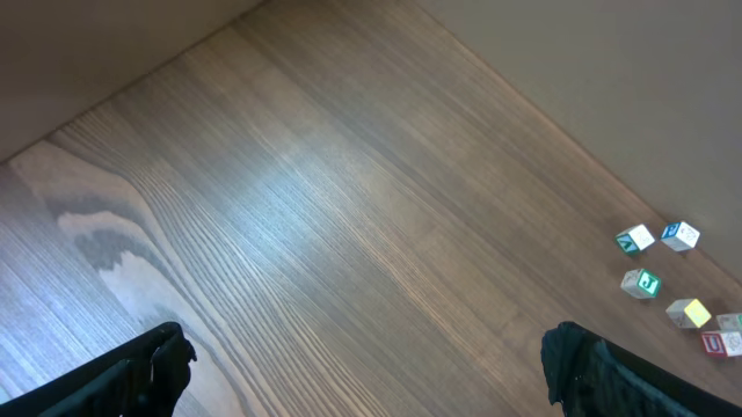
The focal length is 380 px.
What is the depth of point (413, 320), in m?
0.502
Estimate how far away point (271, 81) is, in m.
0.598
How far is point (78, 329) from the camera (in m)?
0.456
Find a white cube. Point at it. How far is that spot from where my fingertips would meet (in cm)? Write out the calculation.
Where the fingertips would meet: pixel (367, 342), depth: about 9.5 cm
White cube: pixel (681, 236), depth: about 55.4 cm
Forward = object depth - fingertip depth = 55.4 - 9.5 = 45.9 cm
Right of the fingertips: about 46.1 cm
Down from the fingertips: about 0.7 cm
Straight-line distance = sqrt(forward^2 + right^2 + down^2) = sqrt(45.9^2 + 46.1^2 + 0.7^2) = 65.1 cm
